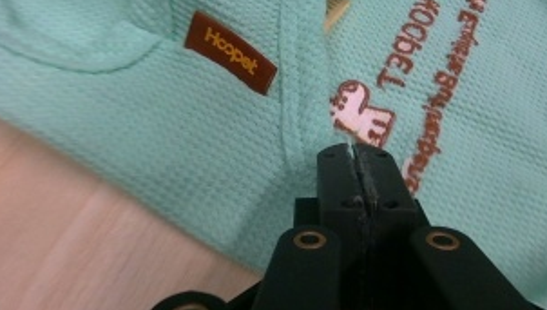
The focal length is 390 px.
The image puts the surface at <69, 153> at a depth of 12.3 cm.
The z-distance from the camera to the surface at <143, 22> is 10.7 cm.
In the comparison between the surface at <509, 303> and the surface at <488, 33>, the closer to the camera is the surface at <509, 303>.
